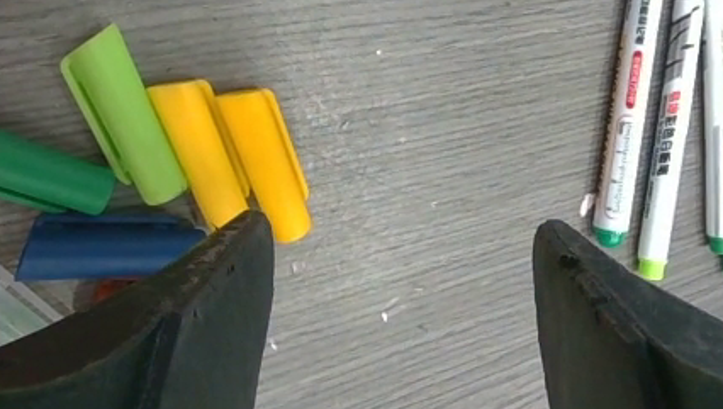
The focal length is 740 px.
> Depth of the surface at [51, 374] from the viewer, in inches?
3
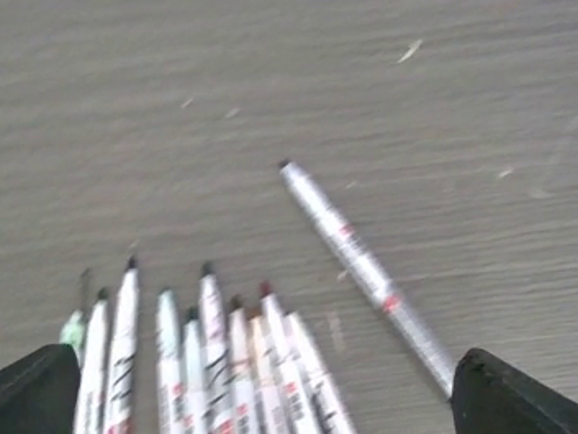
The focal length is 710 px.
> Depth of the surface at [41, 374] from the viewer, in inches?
5
